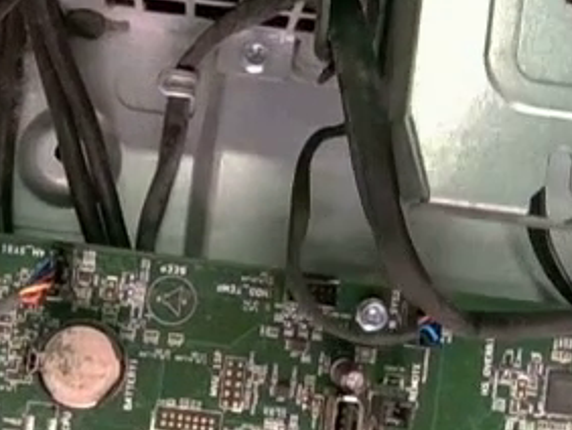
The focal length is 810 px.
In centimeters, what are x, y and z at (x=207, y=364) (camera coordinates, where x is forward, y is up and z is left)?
(19.9, -3.7, 2.0)

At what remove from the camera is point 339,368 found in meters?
0.20

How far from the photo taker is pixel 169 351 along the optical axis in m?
0.20

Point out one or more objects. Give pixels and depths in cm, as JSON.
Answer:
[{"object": "metal drive cage", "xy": [556, 3], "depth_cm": 13.1}]

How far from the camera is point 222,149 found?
0.22 metres

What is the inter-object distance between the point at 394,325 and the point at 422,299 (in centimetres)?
4.7

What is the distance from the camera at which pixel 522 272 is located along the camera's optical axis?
224 millimetres

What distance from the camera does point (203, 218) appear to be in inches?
8.58

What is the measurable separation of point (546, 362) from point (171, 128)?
11.4cm

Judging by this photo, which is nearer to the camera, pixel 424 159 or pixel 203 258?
pixel 424 159

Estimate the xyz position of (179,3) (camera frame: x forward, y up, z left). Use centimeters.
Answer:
(20.4, 5.3, 2.7)

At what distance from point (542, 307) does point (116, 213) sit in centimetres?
11.3

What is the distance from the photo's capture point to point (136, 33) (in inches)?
8.79

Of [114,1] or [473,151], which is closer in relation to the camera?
[473,151]

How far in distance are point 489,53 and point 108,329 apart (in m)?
0.11

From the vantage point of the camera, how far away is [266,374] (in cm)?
20.1

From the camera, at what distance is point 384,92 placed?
5.41 inches
